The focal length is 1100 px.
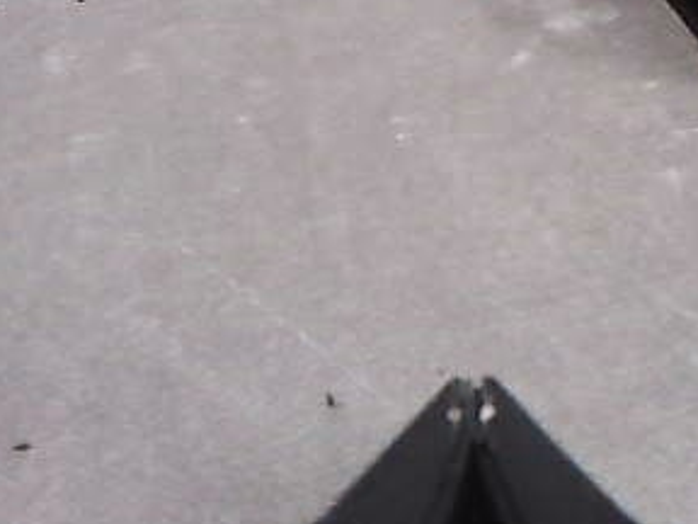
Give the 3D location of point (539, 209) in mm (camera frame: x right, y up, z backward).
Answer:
(57, 15, -324)

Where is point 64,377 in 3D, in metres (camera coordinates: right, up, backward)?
(-0.070, -0.028, -0.288)

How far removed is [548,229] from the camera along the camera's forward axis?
31.7cm

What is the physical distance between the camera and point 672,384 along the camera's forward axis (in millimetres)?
266

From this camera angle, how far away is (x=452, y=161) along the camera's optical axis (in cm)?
34.7

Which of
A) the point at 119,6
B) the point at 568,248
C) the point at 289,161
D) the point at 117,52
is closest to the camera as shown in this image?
the point at 568,248

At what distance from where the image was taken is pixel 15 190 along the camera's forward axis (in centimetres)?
35.4

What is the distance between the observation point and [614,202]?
0.323 meters

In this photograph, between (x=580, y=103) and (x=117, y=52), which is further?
(x=117, y=52)

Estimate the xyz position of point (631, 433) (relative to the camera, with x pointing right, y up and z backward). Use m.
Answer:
(0.066, -0.040, -0.256)

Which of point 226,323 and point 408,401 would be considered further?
point 226,323

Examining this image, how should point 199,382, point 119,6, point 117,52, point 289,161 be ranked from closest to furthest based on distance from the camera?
point 199,382, point 289,161, point 117,52, point 119,6

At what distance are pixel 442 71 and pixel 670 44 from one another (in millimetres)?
86

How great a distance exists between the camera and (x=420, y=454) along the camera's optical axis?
0.359 ft

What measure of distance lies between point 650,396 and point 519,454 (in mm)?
165

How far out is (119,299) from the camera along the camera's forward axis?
0.309 m

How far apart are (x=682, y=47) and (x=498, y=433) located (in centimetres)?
31.2

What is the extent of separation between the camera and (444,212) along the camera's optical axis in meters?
0.327

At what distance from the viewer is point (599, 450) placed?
0.253 m

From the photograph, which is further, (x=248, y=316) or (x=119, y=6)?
(x=119, y=6)

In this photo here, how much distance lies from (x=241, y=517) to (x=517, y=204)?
129 mm

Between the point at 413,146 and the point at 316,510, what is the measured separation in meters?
0.143

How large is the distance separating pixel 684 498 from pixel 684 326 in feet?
0.181
